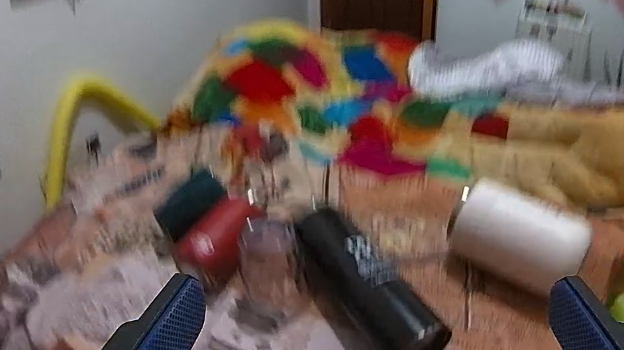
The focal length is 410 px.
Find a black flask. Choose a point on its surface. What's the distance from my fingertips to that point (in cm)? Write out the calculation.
Where the fingertips would meet: pixel (376, 279), depth ≈ 12.9 cm
Black flask: pixel (405, 335), depth ≈ 30.5 cm
Forward = object depth - fingertip depth = 30.5 - 12.9 = 17.6 cm
Right of the fingertips ≈ 2.5 cm
Down from the fingertips ≈ 9.8 cm
Distance = √(forward² + right² + down²) = √(17.6² + 2.5² + 9.8²) = 20.3 cm
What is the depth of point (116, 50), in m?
1.36
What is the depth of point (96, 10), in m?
1.21
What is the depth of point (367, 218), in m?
0.51
